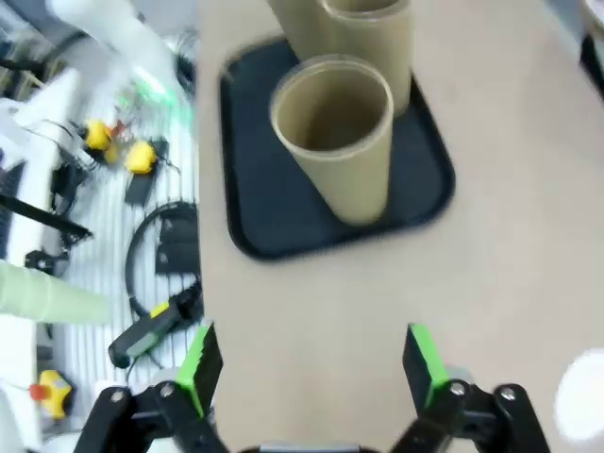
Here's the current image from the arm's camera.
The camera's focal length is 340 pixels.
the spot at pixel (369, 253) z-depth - 35.0 cm
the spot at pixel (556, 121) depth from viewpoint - 30.4 cm
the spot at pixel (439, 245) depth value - 32.5 cm
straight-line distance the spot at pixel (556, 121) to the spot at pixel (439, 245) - 21.8 cm
